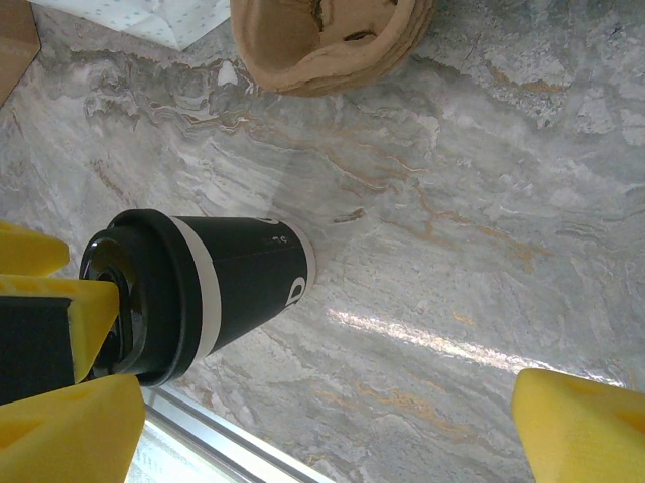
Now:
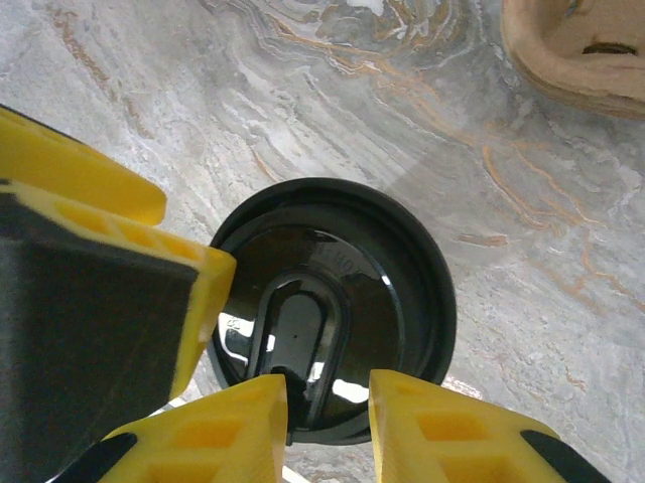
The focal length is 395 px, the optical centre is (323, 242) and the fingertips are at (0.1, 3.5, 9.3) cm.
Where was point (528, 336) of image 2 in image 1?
[410, 288]
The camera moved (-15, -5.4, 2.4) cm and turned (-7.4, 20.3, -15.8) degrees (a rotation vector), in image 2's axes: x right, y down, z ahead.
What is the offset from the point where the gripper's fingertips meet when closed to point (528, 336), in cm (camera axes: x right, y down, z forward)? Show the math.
Match in image 1: (410, 288)
Lens distortion: small
Corrected for the turn = (410, 288) rotated by (7.4, -20.3, 15.8) degrees = (261, 239)
Parallax in x = 261 − 528 = -267 px
Pixels from centre = 261 − 323 = -62 px
Depth = (focal length × move right − pixels from centre × move ahead) / parallax = (395 × (-15) − (-62) × 2.4) / (-267) = (-5925 − (-148.8)) / (-267) = -5776.2 / (-267) = 21.6 cm
Right of the camera = (x − centre x) × depth / focal length = (528 − 323) × 21.6 / 395 = 11.2 cm
Down from the camera = (y − centre y) × depth / focal length = (336 − 242) × 21.6 / 395 = 5.1 cm
Offset = (right, down, depth) − fingertips = (11.2, 5.1, 21.6) − (0.1, 3.5, 9.3) = (11.1, 1.6, 12.3) cm
Between the fingers? no
